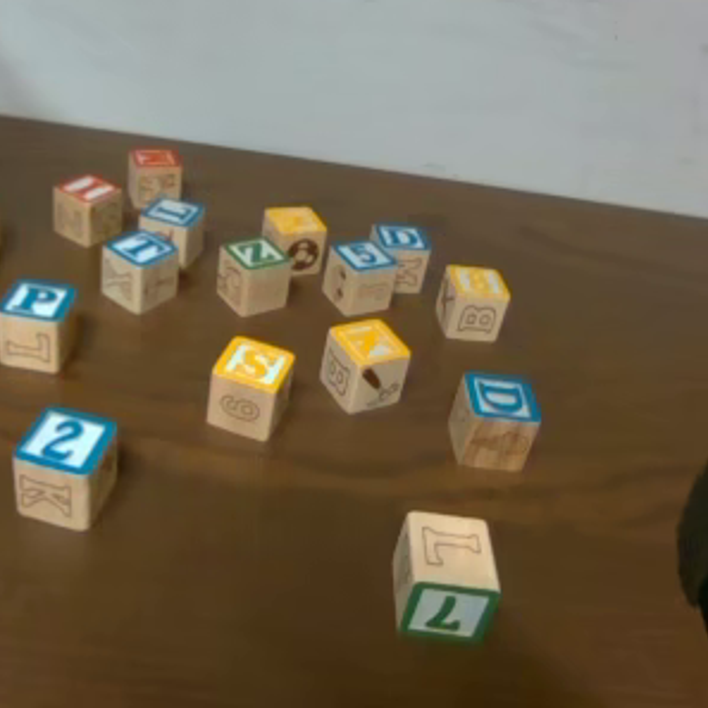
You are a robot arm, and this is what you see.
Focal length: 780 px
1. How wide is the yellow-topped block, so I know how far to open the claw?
about 3.5 centimetres
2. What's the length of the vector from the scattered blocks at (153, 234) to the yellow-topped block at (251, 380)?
about 12.4 centimetres
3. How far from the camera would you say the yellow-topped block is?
about 33.3 centimetres
